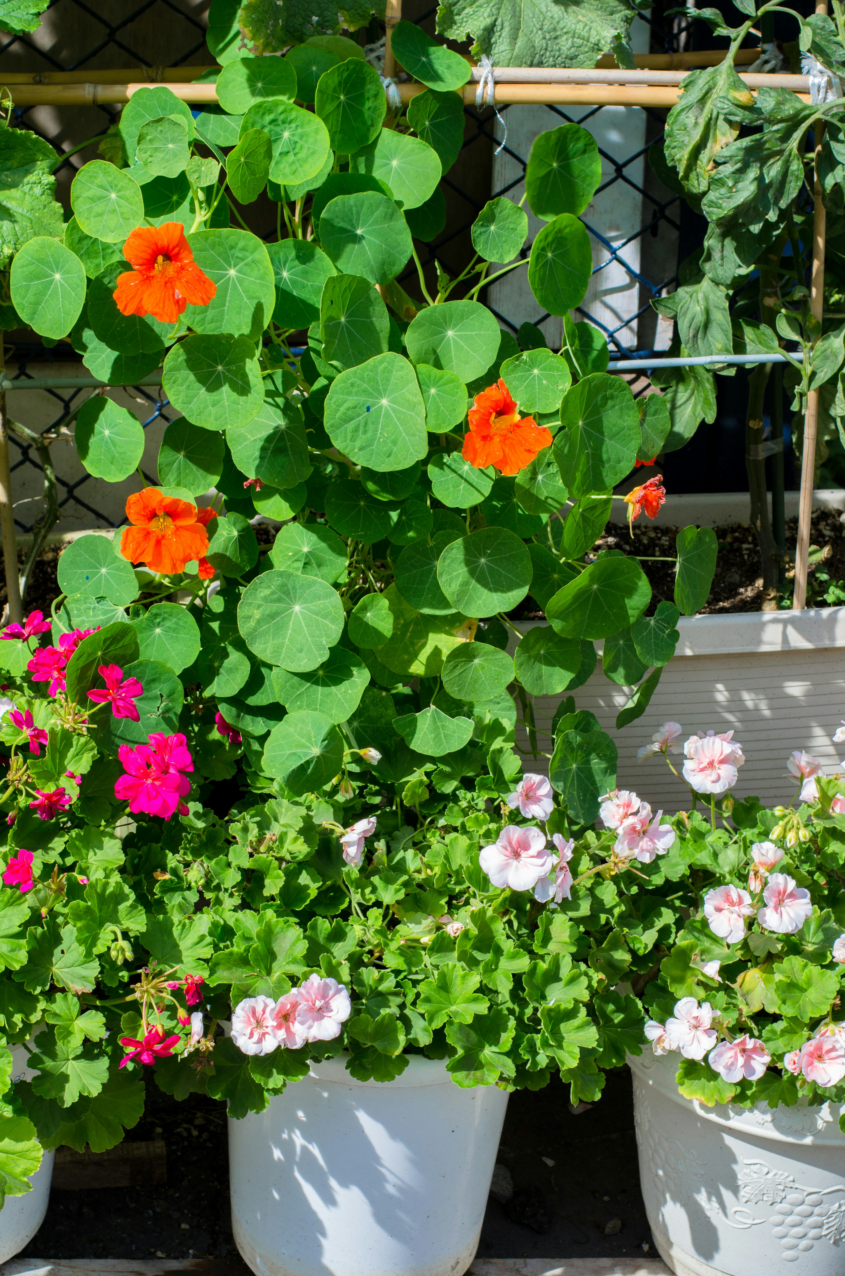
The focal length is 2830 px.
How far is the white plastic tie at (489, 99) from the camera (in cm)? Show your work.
Edge pixels: (479, 61), (500, 150)
Real size ≈ 6.2 cm
Apparent size = sqrt((500 - 479)^2 + (150 - 61)^2) = 91 px
Depth = focal length * real size / apparent size = 2830 * 6.2 / 91 = 192.8 cm
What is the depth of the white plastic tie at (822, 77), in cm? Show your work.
Edge pixels: (806, 52), (822, 103)
Real size ≈ 3.7 cm
Apparent size = sqrt((822 - 806)^2 + (103 - 52)^2) = 53 px
Depth = focal length * real size / apparent size = 2830 * 3.7 / 53 = 197.6 cm
